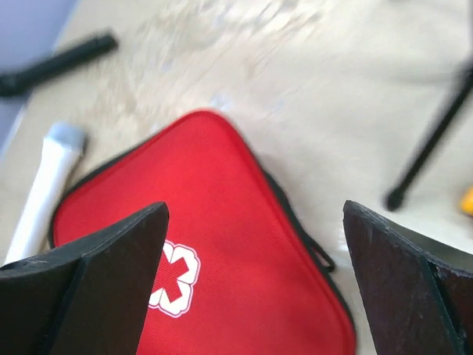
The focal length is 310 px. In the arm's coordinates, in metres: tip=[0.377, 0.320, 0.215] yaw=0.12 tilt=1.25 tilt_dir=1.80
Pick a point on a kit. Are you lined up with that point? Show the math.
Kit: at (234, 261)
Where the gripper would land if it went straight down: (291, 235)
Offset right in the image: about -0.045 m
Offset up in the image: about -0.017 m
Image right, in the arm's axes = (cos(yaw), sin(yaw)) = (cos(0.12), sin(0.12)) = (0.993, 0.120)
Image up, in the arm's axes = (-sin(yaw), cos(yaw)) = (-0.120, 0.993)
Move = offset right * image right + offset up * image up = -0.045 * (0.993, 0.120) + (-0.017) * (-0.120, 0.993) = (-0.043, -0.022) m
Goal = tip + move = (0.377, 0.320) + (-0.043, -0.022) = (0.334, 0.298) m
Distance to move = sqrt((-0.043)^2 + (-0.022)^2) = 0.048 m
Lined up (within 0.02 m)? 0.048 >= 0.02, so no
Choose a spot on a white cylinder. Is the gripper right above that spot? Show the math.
White cylinder: at (43, 191)
Where the gripper would land if it went straight down: (291, 235)
Offset right in the image: about -0.347 m
Offset up in the image: about 0.083 m
Image right, in the arm's axes = (cos(yaw), sin(yaw)) = (cos(0.12), sin(0.12)) = (0.993, 0.120)
Image up, in the arm's axes = (-sin(yaw), cos(yaw)) = (-0.120, 0.993)
Move = offset right * image right + offset up * image up = -0.347 * (0.993, 0.120) + 0.083 * (-0.120, 0.993) = (-0.355, 0.041) m
Goal = tip + move = (0.377, 0.320) + (-0.355, 0.041) = (0.022, 0.361) m
Distance to move = sqrt((-0.355)^2 + 0.041^2) = 0.357 m
Lined up (within 0.02 m)? 0.357 >= 0.02, so no
